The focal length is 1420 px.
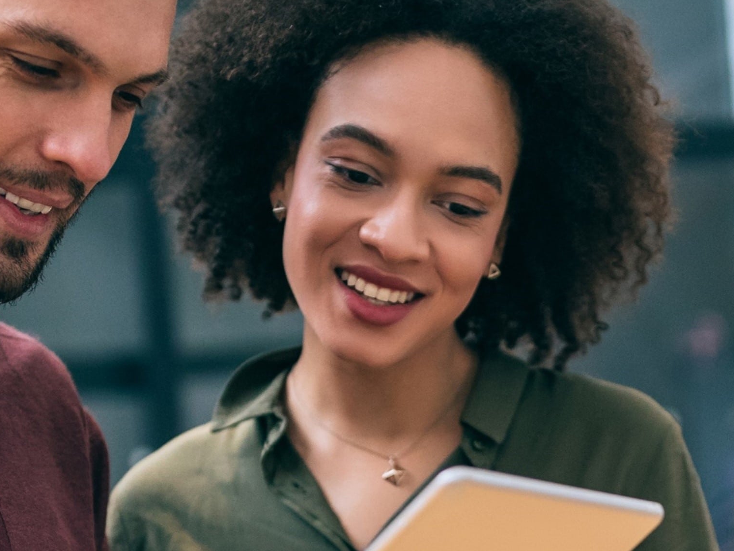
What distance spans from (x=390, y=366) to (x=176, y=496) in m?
0.29

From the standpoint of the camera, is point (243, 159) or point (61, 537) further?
point (243, 159)

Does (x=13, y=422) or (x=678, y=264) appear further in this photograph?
(x=678, y=264)

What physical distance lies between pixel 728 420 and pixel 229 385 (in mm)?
3981

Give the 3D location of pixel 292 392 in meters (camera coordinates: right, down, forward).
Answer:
(-0.09, 0.14, 1.69)

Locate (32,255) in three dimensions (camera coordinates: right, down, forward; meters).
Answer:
(-0.29, -0.02, 1.20)

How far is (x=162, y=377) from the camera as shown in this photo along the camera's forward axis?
15.2 feet

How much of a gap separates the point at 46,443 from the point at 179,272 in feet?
11.1

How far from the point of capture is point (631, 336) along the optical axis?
17.3 feet

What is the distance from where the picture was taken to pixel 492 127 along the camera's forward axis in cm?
161

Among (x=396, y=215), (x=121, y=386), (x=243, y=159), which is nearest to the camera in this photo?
(x=396, y=215)

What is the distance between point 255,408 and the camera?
165 cm

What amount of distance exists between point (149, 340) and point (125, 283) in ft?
0.67

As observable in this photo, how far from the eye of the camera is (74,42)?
3.75ft

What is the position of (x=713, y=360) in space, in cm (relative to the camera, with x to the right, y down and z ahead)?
(126, 31, 537)

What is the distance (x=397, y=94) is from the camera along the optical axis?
5.14 ft

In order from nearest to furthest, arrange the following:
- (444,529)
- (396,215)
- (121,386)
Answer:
(444,529) → (396,215) → (121,386)

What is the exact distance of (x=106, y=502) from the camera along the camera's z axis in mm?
1475

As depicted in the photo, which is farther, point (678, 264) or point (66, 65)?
point (678, 264)

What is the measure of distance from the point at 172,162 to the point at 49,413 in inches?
23.3

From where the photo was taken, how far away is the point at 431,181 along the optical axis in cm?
154

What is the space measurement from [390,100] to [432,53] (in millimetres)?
87

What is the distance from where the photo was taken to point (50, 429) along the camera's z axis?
4.51 feet
